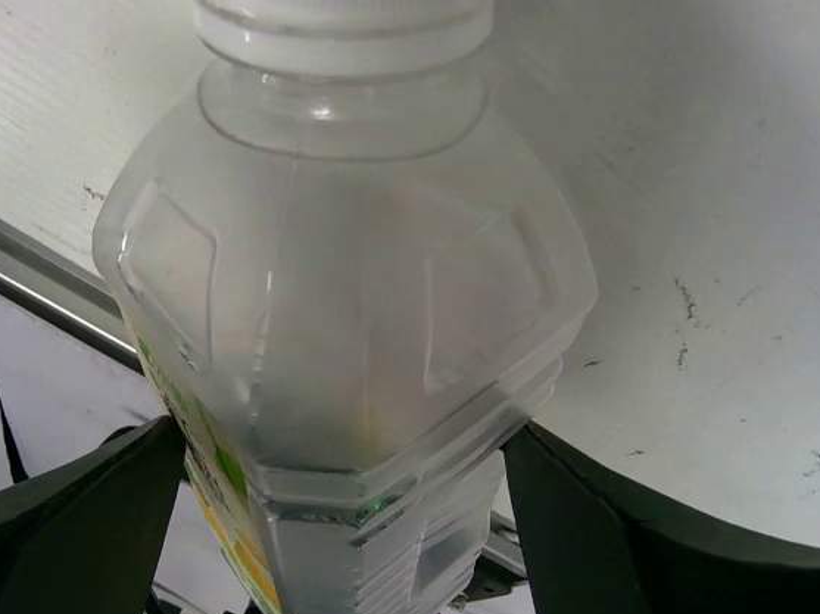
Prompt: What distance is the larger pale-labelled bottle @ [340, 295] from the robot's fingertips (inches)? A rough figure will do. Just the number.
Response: 2

